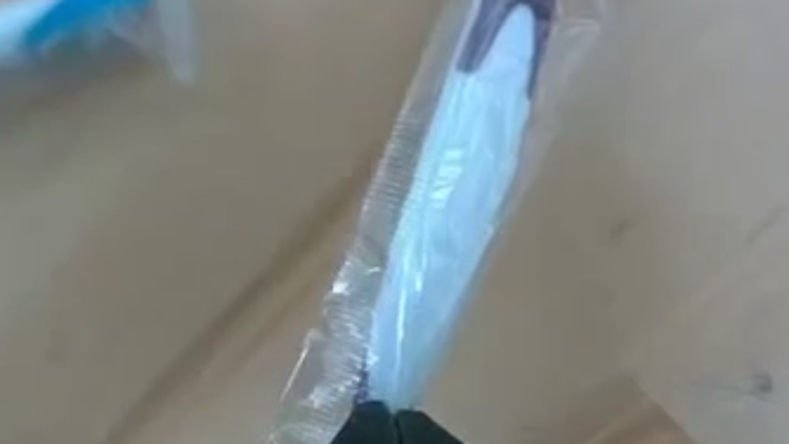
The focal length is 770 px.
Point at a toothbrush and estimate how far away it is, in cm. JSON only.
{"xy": [473, 135], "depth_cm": 12.9}
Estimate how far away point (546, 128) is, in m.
0.133
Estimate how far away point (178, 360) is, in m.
0.145
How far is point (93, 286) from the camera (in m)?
0.143
